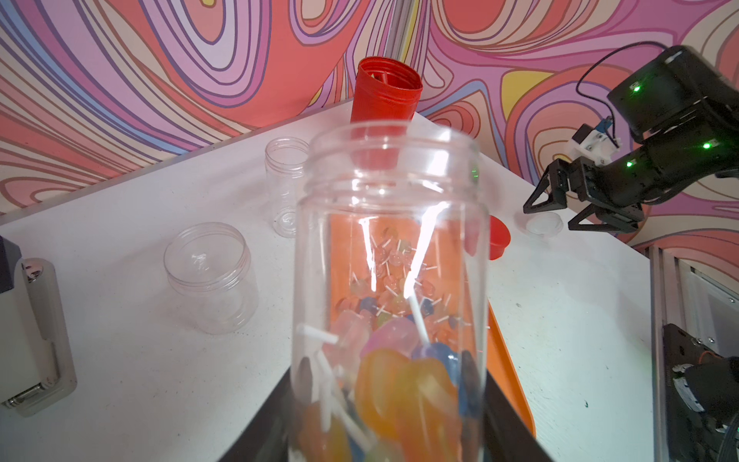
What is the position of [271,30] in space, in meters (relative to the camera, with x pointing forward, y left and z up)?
(0.449, 0.173, 0.319)

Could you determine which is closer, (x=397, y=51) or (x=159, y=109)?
(x=159, y=109)

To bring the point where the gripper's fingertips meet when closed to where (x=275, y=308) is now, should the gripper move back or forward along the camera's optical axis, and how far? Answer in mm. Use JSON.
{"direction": "forward", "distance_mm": 206}

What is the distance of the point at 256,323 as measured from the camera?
28.7 cm

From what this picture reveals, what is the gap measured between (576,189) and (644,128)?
0.089m

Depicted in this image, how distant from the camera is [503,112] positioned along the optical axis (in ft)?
2.022

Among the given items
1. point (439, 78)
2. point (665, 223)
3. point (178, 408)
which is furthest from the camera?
point (439, 78)

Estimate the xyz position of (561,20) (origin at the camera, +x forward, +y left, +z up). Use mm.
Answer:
(486, -360, 364)

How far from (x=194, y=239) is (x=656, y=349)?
2.024 feet

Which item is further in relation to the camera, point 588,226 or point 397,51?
point 397,51

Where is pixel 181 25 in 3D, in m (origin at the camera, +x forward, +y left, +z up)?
(0.355, 0.260, 0.260)

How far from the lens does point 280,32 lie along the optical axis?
463 millimetres

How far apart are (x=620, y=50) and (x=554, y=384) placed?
1.771ft

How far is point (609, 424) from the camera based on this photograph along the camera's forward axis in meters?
0.301

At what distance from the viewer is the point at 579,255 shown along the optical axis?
0.471 m

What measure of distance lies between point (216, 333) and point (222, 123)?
14.14 inches

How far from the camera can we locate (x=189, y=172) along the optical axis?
400 mm

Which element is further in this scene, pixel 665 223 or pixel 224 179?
pixel 665 223

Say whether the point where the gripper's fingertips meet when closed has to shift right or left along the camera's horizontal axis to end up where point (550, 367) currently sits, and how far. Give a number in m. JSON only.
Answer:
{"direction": "right", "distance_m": 0.228}

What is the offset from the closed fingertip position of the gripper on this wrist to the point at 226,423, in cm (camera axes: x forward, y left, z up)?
(13.6, 13.0, -11.4)

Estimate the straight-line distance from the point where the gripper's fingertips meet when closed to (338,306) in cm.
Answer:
3.3

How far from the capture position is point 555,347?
1.140 feet

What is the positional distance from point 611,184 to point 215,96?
0.612m

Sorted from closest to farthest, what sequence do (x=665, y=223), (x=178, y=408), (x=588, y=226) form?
(x=178, y=408) < (x=588, y=226) < (x=665, y=223)

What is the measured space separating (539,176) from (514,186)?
0.389 feet

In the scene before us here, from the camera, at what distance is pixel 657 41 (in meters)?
0.427

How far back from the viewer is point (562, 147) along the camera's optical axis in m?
0.573
